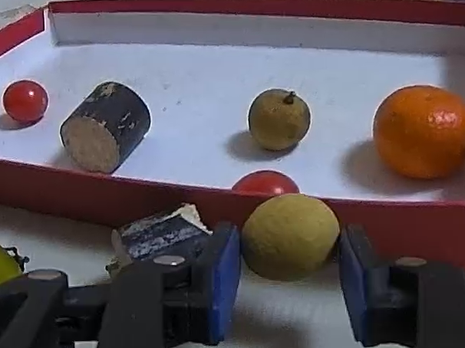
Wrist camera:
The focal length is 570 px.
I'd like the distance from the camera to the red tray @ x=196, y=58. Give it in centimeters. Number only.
37.4
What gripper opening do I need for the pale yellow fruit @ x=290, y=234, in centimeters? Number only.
2.2
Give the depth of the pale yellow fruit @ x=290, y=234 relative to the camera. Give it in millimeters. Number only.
138
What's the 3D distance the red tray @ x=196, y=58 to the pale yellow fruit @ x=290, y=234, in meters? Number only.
0.251
